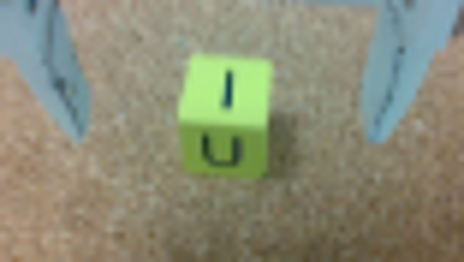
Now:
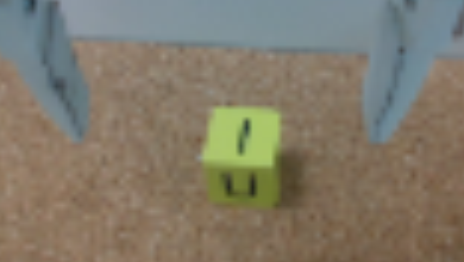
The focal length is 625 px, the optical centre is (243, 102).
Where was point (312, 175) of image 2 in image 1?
[306, 141]
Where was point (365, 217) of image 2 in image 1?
[369, 191]
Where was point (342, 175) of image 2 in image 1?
[340, 142]
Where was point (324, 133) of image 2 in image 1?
[318, 94]
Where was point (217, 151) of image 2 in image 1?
[195, 110]
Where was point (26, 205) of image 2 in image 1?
out of view
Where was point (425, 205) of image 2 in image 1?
[438, 178]
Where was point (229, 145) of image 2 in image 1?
[210, 103]
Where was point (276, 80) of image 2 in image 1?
[262, 31]
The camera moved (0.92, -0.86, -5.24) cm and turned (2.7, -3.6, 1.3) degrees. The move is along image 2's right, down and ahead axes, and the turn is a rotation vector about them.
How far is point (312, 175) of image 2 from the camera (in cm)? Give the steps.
Same point in image 1: (306, 141)
Lens distortion: small
Without the rotation = (306, 141) rotated by (-2.7, 3.6, -1.3) degrees = (348, 169)
Disparity in x = 348 - 312 = 36 px
Pixels from centre = 348 - 243 = 105 px
Depth = (focal length × move right - pixels from centre × move ahead) / disparity = (625 × 0.92 - 105 × (-5.24)) / 36 = (575 - (-550.2)) / 36 = 1125.2 / 36 = 31.3 cm
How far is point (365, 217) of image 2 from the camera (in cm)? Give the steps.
Same point in image 1: (369, 191)
Lens distortion: small
Without the rotation = (369, 191) rotated by (-2.7, 3.6, -1.3) degrees = (414, 219)
Disparity in x = 414 - 365 = 49 px
Pixels from centre = 414 - 243 = 171 px
Depth = (focal length × move right - pixels from centre × move ahead) / disparity = (625 × 0.92 - 171 × (-5.24)) / 49 = (575 - (-896.04)) / 49 = 1471.04 / 49 = 30.0 cm
